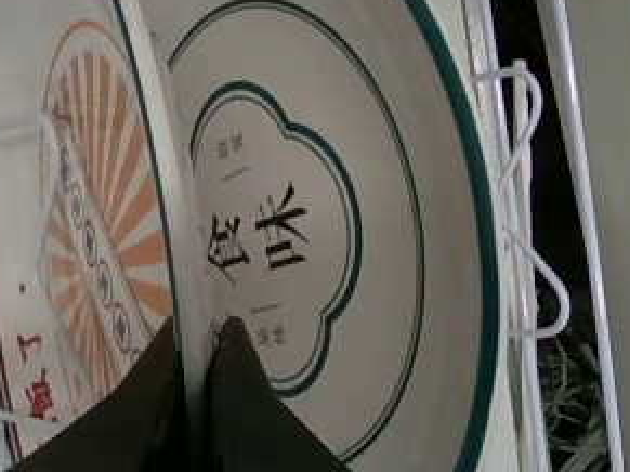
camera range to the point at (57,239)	21 cm
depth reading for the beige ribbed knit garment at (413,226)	Beige ribbed knit garment not found
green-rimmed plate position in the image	(351,208)
